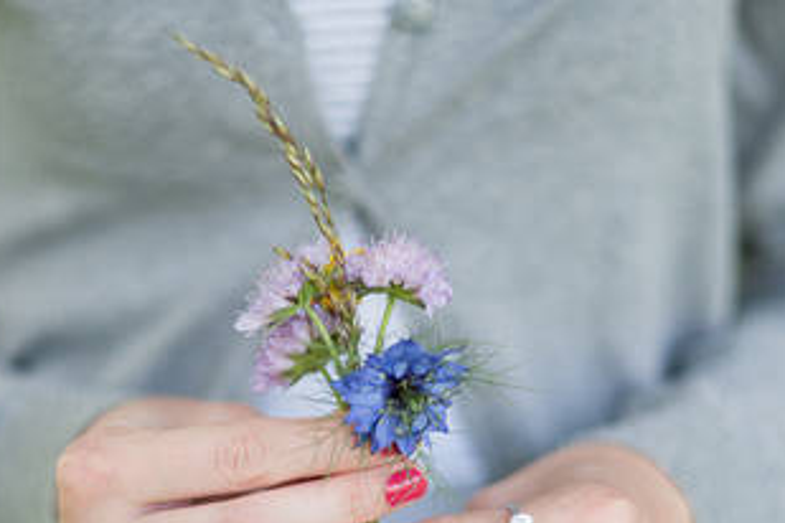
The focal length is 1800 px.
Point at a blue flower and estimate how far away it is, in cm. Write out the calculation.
Position in the image: (400, 394)
Endpoints: (349, 425), (461, 364)
Span in the image = √((461 − 349)² + (425 − 364)²) = 128 px
True span ≈ 3.0 cm
Depth = focal length × true span / span in the image = 1800 × 3.0 / 128 = 42.2 cm
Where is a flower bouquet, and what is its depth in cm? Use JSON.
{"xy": [336, 331], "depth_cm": 43.3}
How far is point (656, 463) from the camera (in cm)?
49.6
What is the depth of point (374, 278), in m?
0.427
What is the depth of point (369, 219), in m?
0.512
